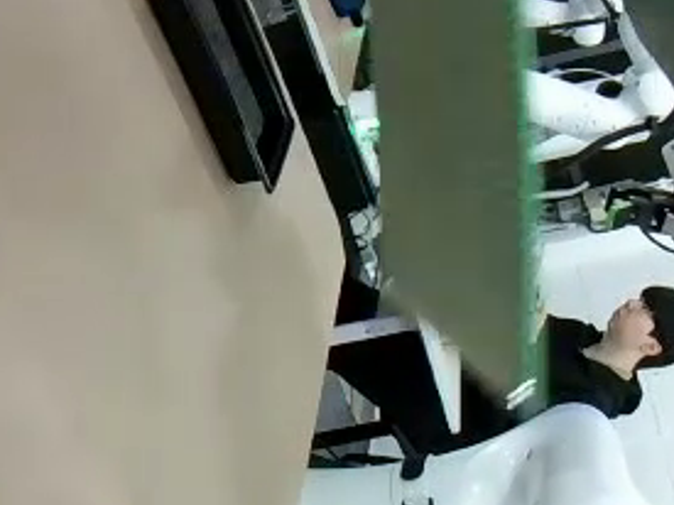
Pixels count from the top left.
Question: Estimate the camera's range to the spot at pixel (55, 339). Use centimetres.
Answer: 38.8 centimetres.

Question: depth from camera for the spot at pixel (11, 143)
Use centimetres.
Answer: 39.1 centimetres.

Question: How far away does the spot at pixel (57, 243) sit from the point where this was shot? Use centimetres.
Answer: 41.0 centimetres.

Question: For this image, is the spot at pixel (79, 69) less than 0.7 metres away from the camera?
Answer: Yep.

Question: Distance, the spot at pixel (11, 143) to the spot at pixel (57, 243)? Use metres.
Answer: 0.054 metres.

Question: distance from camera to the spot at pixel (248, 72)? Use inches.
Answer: 29.0 inches.

